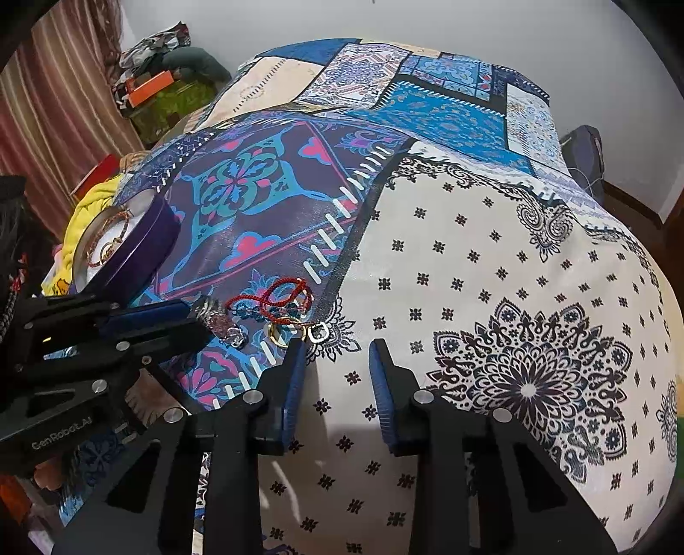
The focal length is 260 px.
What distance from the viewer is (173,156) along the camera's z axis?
0.24m

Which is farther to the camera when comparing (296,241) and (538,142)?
(538,142)

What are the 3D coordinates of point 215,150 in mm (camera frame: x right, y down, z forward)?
(-114, -128, 214)

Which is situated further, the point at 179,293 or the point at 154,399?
the point at 179,293

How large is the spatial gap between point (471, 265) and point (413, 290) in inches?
1.40

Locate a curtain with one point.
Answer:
[51, 107]

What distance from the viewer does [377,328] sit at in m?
0.13

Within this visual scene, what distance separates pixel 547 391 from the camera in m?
0.07

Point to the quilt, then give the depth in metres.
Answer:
(492, 278), 0.123 metres

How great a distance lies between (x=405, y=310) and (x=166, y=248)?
0.17 meters

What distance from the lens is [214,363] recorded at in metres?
0.12

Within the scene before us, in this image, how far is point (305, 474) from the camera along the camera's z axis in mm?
94

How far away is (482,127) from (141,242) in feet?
1.55

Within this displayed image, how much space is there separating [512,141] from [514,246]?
0.33 metres

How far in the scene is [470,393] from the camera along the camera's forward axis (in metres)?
0.09

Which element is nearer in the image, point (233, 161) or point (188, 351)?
point (188, 351)

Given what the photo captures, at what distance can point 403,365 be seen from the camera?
4.65 inches

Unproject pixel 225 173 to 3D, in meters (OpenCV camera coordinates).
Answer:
(-0.088, -0.089, 0.189)

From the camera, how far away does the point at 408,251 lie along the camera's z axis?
0.450ft
